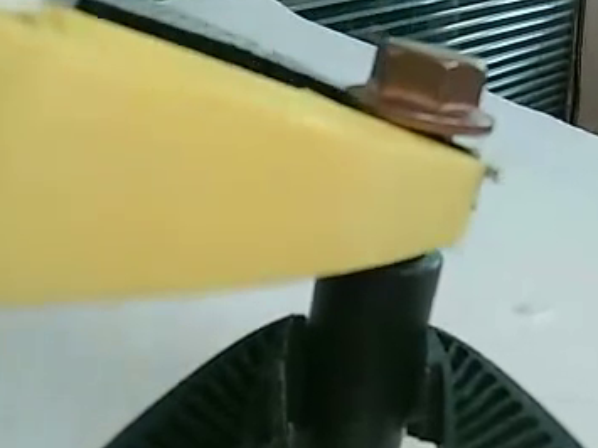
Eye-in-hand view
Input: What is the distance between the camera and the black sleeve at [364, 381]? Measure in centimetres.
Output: The black sleeve at [364, 381] sits about 12.1cm away.
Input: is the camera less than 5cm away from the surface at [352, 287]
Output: no
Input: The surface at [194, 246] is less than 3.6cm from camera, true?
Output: no
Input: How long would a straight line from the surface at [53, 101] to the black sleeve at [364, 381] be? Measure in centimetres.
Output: Best guess: 7.3cm.
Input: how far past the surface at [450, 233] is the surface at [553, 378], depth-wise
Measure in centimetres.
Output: Close to 21.0cm.
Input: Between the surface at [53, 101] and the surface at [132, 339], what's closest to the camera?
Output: The surface at [53, 101], it seems.
